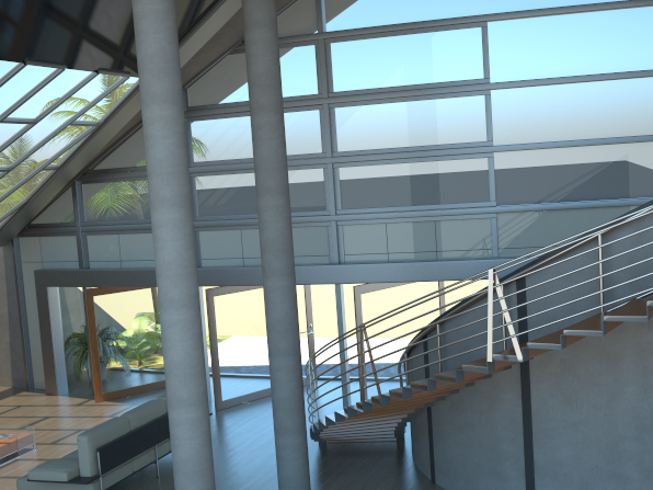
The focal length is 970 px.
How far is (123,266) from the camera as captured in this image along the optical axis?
1678cm

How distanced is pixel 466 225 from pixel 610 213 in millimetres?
2071

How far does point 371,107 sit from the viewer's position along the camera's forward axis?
14622 mm

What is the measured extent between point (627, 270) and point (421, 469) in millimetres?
4119

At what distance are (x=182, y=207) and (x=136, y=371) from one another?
354 inches

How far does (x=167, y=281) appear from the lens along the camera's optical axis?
8854 millimetres

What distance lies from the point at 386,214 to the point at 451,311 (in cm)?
454

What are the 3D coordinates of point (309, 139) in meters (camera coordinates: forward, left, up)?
(15.02, 0.26, 1.61)

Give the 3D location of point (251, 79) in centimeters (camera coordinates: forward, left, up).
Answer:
(1092, 83, 184)

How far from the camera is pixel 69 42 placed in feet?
39.3

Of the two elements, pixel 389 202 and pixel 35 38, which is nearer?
pixel 35 38

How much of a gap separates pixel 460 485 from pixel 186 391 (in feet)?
11.5

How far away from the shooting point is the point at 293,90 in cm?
1504

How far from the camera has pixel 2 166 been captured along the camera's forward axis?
14599 mm

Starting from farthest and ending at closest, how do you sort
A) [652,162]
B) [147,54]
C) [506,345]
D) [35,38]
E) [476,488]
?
[652,162]
[35,38]
[476,488]
[506,345]
[147,54]

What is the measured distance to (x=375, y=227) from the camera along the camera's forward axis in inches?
582

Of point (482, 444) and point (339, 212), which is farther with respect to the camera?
point (339, 212)

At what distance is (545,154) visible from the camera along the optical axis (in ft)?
45.8

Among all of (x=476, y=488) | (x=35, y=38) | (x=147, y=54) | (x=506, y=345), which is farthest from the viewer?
(x=35, y=38)

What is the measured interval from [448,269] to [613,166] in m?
2.75

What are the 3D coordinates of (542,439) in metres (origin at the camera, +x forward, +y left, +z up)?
(9.53, -2.15, -1.92)

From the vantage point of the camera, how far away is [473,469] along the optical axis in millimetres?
10369

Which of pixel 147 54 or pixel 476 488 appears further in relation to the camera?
pixel 476 488
